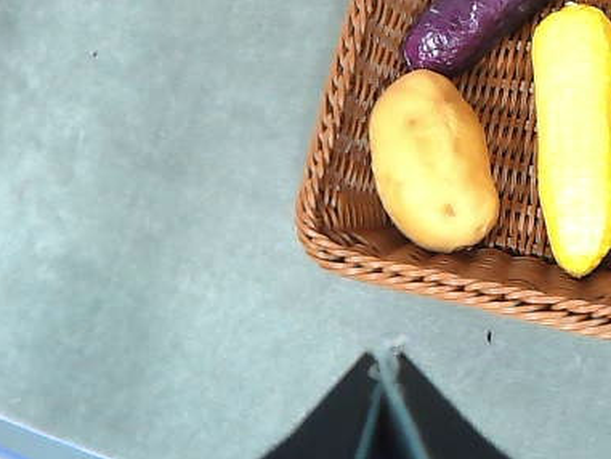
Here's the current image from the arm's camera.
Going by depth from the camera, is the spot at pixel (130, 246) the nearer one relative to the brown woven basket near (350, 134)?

No

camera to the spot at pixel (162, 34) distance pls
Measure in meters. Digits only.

0.505

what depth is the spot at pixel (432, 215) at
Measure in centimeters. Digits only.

33.9

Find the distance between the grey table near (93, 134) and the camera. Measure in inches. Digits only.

20.2

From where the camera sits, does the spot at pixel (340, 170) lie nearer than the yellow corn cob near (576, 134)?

No

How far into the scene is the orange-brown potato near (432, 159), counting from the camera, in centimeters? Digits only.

33.4

